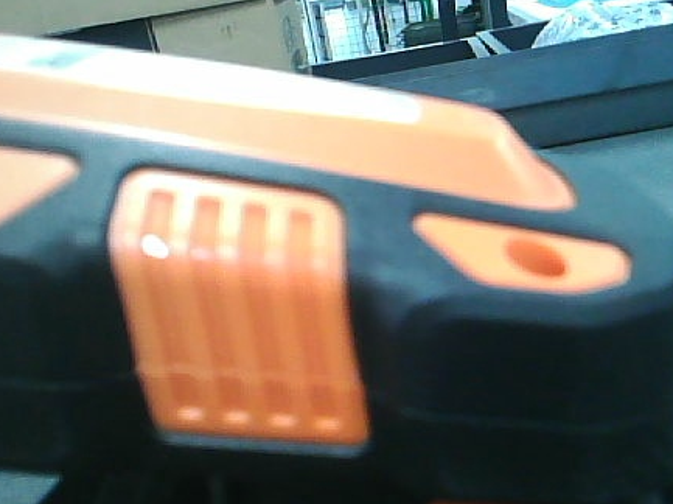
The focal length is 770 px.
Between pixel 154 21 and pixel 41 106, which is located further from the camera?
pixel 154 21

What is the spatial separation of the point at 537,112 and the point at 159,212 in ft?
2.099

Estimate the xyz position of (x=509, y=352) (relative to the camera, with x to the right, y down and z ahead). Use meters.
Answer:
(0.014, 0.008, 0.062)

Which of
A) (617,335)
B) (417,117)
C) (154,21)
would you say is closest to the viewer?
(617,335)

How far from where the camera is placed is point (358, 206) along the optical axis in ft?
0.223

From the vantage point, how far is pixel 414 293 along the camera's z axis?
0.202 ft

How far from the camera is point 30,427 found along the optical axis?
0.067 metres

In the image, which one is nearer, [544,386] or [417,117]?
[544,386]

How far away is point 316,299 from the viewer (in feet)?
0.210

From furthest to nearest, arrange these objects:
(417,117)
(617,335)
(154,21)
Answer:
1. (154,21)
2. (417,117)
3. (617,335)

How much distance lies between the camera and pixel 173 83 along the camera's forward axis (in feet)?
0.269

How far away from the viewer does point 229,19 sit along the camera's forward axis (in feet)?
2.286

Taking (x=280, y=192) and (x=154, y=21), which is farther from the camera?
(x=154, y=21)

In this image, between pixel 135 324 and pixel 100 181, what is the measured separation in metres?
0.012

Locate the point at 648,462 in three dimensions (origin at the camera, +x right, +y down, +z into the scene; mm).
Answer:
(28, 19, 69)

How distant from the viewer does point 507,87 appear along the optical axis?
2.169 ft

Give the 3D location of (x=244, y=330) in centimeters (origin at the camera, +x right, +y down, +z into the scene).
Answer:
(-0.8, 0.7, 6.5)

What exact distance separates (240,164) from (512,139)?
34 mm

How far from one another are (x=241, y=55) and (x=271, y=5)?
0.052m

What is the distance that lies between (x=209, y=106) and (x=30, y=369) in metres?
0.030

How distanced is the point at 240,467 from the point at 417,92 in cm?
64.0

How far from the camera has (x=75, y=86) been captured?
79mm

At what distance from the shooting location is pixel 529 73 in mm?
658
